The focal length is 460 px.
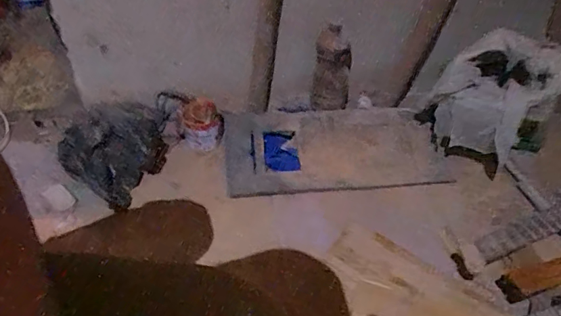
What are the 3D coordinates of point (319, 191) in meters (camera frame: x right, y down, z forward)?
(0.104, 0.089, 1.211)

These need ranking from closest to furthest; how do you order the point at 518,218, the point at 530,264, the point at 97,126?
the point at 530,264, the point at 518,218, the point at 97,126

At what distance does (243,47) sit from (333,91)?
0.283 metres

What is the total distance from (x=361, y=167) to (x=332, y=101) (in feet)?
0.668

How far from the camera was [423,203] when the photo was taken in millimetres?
1183

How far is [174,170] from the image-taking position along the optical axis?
4.175 ft

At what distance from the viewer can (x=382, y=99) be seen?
4.706ft

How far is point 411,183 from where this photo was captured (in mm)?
1220

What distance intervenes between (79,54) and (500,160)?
1150 mm

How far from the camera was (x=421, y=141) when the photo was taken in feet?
4.231

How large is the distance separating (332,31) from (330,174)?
0.375 m

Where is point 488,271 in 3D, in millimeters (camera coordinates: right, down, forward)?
(455, 248, 1005)

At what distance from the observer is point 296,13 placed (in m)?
1.184

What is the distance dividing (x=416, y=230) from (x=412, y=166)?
0.203 meters

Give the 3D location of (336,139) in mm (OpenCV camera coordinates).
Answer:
(157, -53, 1280)

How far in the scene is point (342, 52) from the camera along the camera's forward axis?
45.90 inches

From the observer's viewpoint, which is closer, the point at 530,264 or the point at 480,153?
the point at 530,264

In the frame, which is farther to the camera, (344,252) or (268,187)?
(268,187)

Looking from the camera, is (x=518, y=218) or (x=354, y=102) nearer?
(x=518, y=218)

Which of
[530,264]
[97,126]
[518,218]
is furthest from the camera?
[97,126]

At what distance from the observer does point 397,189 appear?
1.216 meters

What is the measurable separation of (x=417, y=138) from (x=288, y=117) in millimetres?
369

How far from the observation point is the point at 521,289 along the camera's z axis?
981 mm
